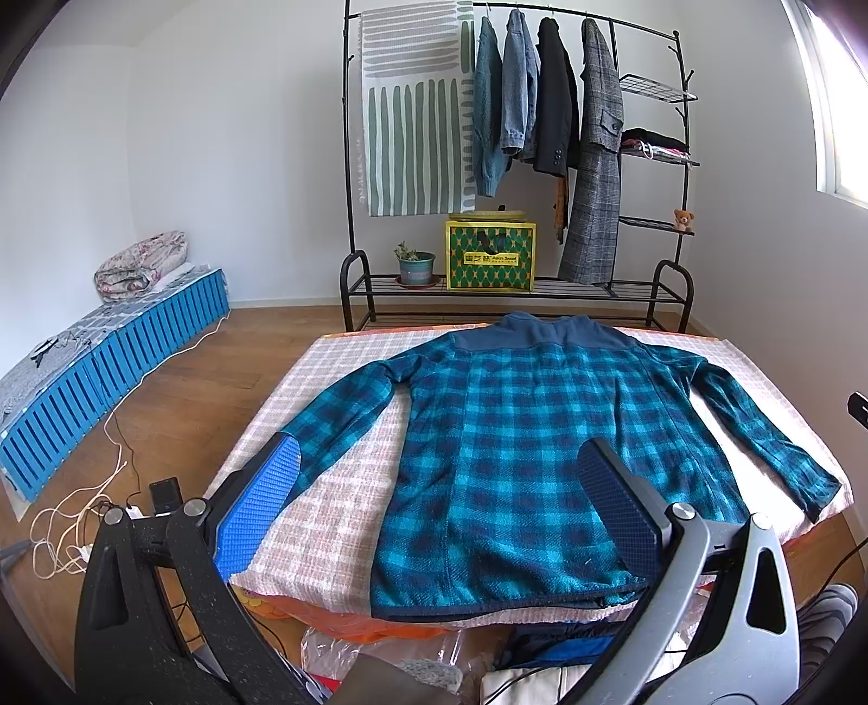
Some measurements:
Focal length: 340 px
Compared with the large blue-and-teal plaid flannel shirt at [489, 522], the black metal rack at [634, 292] is, in distance from the camera, farther.
Considering only the image's vertical axis, the way the black metal rack at [634, 292] lies from the large blue-and-teal plaid flannel shirt at [489, 522] is up.
the yellow-and-green patterned box at [489, 255] is the destination; in depth from the camera, the large blue-and-teal plaid flannel shirt at [489, 522] goes farther
The way the large blue-and-teal plaid flannel shirt at [489, 522] must go, vertically in the frame, to land at the yellow-and-green patterned box at [489, 255] is up.
If the robot picked up the black metal rack at [634, 292], it would carry it to the yellow-and-green patterned box at [489, 255] by moving it to the left in the frame.
The large blue-and-teal plaid flannel shirt at [489, 522], compared to the black metal rack at [634, 292], appears on the left side in the image.
